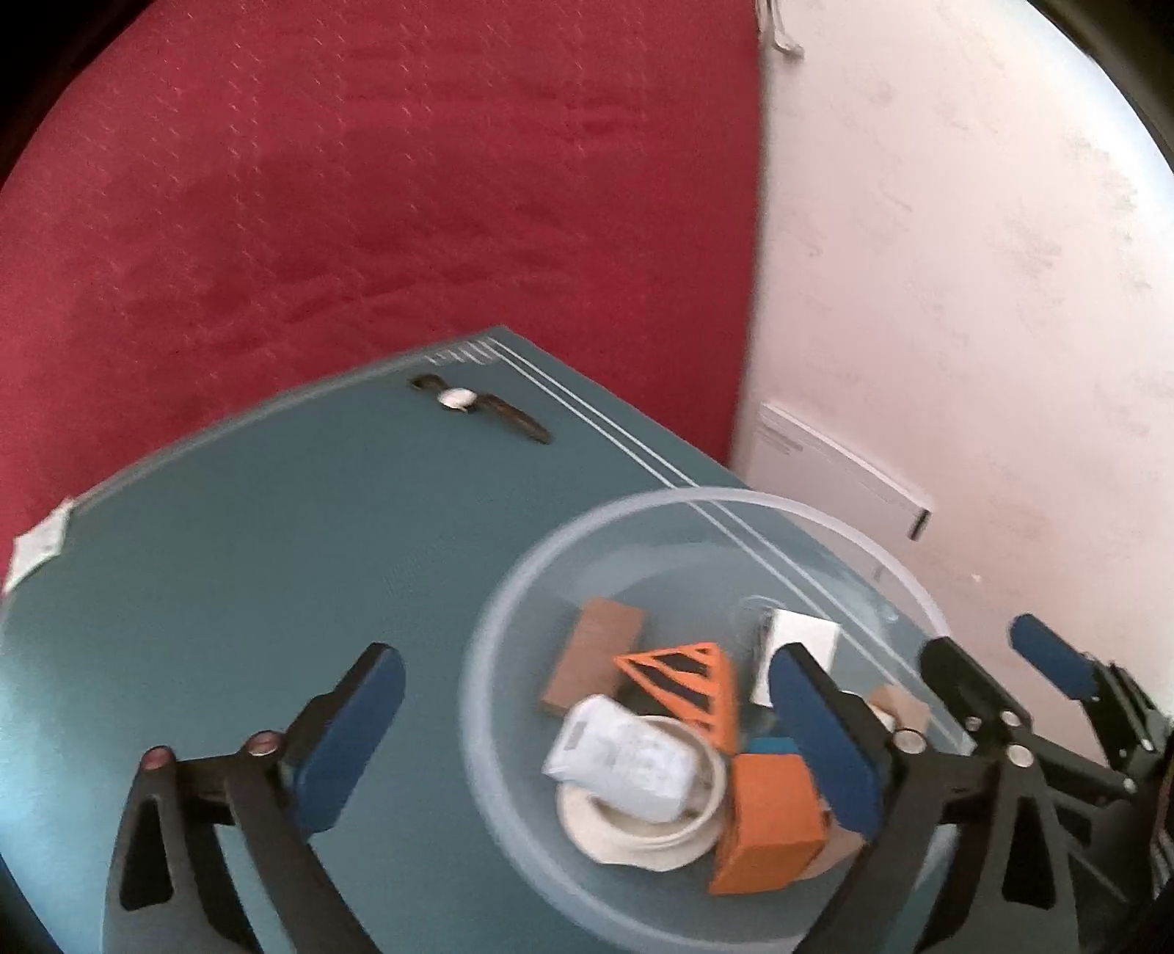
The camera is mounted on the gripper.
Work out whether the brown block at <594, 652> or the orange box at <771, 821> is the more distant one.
brown block
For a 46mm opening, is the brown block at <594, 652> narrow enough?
yes
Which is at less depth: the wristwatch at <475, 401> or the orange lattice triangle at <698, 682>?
orange lattice triangle
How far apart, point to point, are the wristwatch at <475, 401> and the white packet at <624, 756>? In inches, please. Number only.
12.0
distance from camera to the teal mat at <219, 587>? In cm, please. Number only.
22.0
